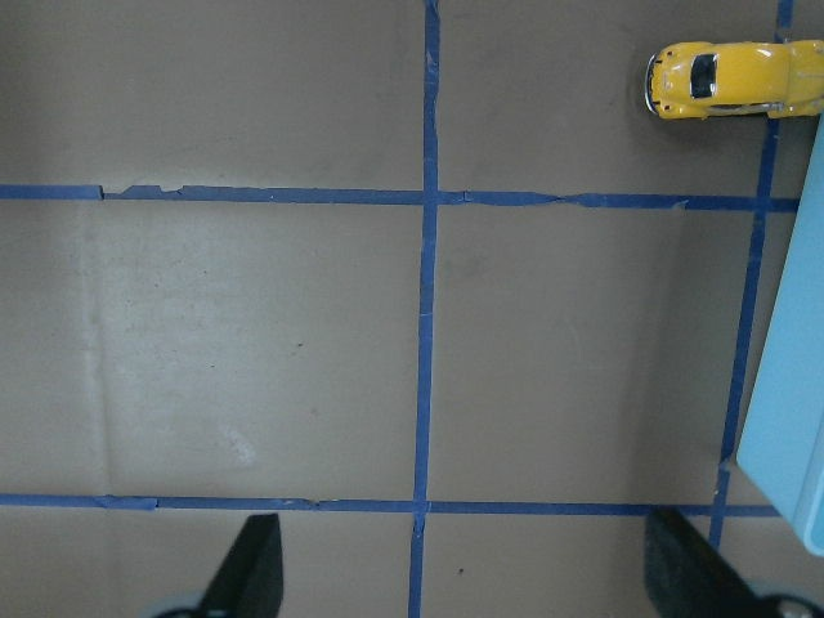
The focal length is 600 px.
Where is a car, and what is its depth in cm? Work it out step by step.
Pixel: (728, 80)
Edges: (734, 42), (735, 114)
Apparent span = √((735 - 734)² + (114 - 42)²) = 72 px
Real span ≈ 4.4 cm
Distance = focal length × real span / apparent span = 600 × 4.4 / 72 = 36.7 cm
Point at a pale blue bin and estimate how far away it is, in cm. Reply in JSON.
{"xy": [788, 388], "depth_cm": 40.6}
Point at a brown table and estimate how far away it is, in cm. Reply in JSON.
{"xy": [246, 335], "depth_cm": 44.4}
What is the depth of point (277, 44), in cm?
40.1
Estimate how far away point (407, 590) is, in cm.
49.0
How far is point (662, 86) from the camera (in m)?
0.39
